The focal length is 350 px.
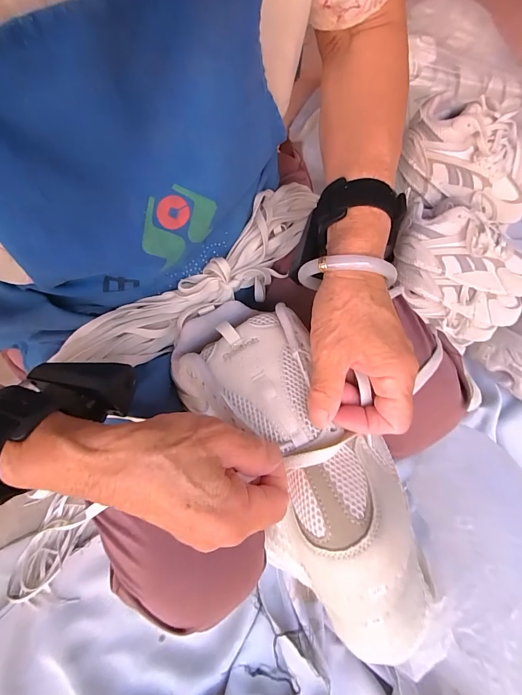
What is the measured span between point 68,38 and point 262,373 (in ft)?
0.70

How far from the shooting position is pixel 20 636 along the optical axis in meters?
0.61

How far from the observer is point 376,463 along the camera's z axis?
0.814 feet

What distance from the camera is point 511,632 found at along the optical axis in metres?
0.33

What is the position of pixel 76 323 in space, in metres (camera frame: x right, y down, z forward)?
(-0.166, -0.024, 0.310)

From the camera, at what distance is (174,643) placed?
0.62 metres

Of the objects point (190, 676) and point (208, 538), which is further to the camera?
point (190, 676)

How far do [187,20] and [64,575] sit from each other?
2.547 ft

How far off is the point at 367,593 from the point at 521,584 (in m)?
0.23

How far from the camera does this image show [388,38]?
24.6 centimetres

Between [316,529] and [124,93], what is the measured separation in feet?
0.90

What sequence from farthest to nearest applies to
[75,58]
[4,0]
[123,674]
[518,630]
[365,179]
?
[123,674] → [518,630] → [365,179] → [75,58] → [4,0]

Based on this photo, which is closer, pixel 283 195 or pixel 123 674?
pixel 283 195

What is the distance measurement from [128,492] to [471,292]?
0.56m

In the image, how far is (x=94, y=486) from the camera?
17.7cm

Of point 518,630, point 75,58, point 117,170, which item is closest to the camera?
point 75,58

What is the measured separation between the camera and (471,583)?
0.36 m

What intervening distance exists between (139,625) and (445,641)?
51.4cm

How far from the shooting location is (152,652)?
24.12 inches

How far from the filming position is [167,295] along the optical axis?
0.32 metres

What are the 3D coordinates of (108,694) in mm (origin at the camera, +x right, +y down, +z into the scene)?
(-238, 533, 583)

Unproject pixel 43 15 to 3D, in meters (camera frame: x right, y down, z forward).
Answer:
(-0.088, -0.135, 0.128)

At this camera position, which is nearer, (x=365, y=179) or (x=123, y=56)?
(x=123, y=56)
